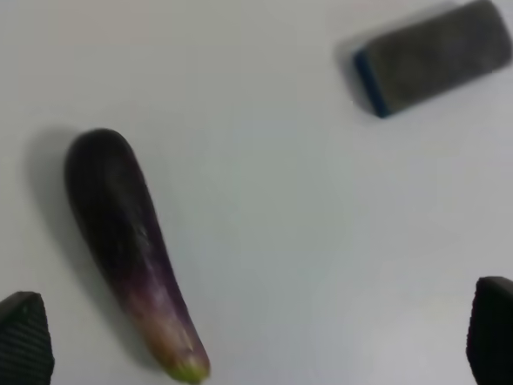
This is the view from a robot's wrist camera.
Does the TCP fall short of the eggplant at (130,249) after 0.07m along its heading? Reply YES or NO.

YES

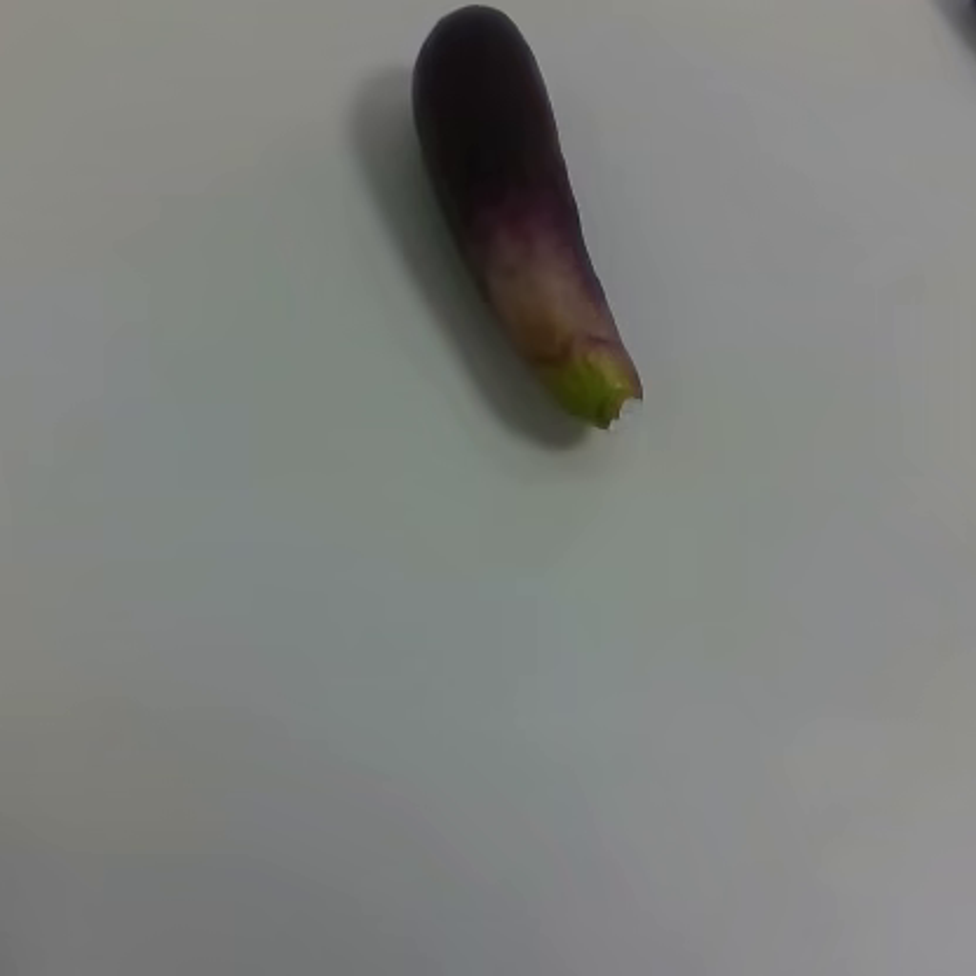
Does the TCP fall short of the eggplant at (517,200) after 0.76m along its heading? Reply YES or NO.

NO

